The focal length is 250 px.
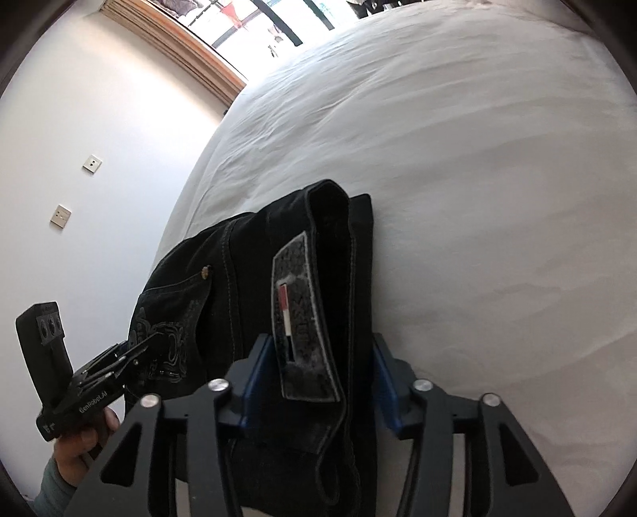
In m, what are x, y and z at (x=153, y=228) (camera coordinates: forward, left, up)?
(1.141, 0.948, 0.259)

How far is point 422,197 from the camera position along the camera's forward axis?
0.170 m

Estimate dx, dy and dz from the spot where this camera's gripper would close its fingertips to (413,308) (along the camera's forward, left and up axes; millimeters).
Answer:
(14, -57, 15)

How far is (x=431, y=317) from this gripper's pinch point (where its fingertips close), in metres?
0.067

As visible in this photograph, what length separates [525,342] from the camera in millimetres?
97

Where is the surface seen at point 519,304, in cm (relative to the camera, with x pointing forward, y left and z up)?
(10.7, -11.6, -1.8)

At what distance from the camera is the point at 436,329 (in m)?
0.131

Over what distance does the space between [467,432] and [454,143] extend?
0.213m

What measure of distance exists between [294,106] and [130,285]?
1.137 m

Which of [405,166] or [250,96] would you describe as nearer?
[405,166]

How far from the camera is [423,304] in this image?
141mm

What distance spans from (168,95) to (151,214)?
1035 mm

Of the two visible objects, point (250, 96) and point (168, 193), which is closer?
point (250, 96)

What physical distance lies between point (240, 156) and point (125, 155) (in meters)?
1.232

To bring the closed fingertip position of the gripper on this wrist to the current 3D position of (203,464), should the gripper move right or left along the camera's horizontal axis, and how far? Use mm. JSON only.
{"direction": "left", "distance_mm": 32}

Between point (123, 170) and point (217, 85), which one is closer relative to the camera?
point (123, 170)

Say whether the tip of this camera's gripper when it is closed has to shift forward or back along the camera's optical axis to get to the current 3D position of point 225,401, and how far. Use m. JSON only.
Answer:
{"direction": "back", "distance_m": 0.053}

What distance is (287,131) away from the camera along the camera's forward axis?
332 millimetres

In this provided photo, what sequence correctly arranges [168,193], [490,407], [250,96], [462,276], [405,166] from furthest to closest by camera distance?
[168,193] → [250,96] → [405,166] → [462,276] → [490,407]

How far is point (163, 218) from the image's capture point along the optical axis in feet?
3.984

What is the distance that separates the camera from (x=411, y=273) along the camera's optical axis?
153 mm

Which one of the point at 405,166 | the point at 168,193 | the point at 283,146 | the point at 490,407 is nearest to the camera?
the point at 490,407

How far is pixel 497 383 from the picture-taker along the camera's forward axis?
3.86 inches

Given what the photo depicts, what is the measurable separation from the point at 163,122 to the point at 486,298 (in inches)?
76.27

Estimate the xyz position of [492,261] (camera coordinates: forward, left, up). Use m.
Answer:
(0.126, -0.107, 0.008)

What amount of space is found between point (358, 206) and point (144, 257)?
1.314 m

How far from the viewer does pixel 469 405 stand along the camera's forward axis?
70mm
